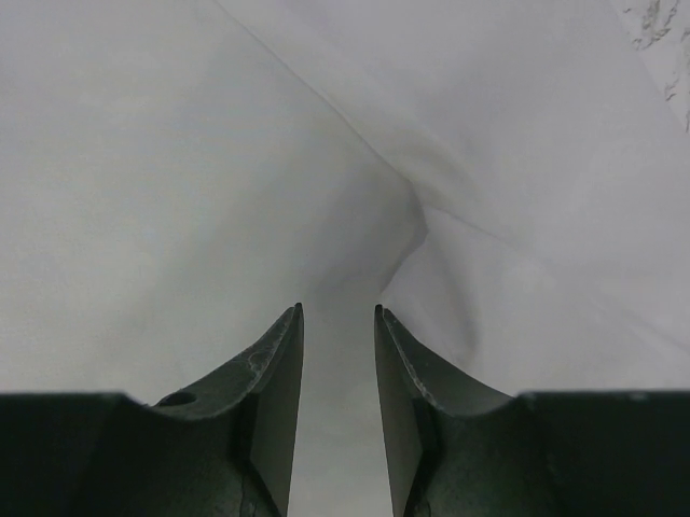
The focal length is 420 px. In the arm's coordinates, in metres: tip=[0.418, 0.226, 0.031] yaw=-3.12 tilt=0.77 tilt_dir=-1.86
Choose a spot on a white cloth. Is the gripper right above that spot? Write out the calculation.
White cloth: pixel (468, 164)
Where the gripper would land: (325, 306)
Gap right in the picture ≈ 0.060 m
Gap up in the picture ≈ 0.056 m
Picture right, in the arm's axes = (cos(yaw), sin(yaw)) = (cos(-3.12), sin(-3.12)) = (-1.000, -0.022)
Picture up, in the arm's axes = (-sin(yaw), cos(yaw)) = (0.022, -1.000)
Move = gap right × picture right + gap up × picture up = 0.060 × (-1.000, -0.022) + 0.056 × (0.022, -1.000) = (-0.059, -0.057) m
Target = tip + move = (0.418, 0.226) + (-0.059, -0.057) = (0.359, 0.169) m
Length of the move = √((-0.059)² + (-0.057)²) = 0.082 m
Lined up (within 0.02 m)? 0.082 ≥ 0.02, so no
